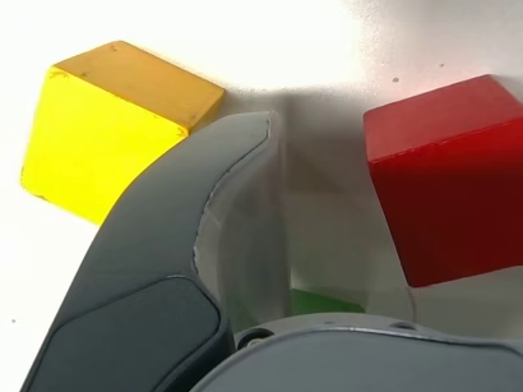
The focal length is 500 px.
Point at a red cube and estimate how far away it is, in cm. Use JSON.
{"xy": [457, 203], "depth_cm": 12.5}
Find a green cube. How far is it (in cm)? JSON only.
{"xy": [323, 300], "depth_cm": 18.9}
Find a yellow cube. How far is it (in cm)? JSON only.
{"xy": [112, 125], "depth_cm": 13.0}
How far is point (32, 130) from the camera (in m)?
0.133
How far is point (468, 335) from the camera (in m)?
0.187
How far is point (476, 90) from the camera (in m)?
0.141
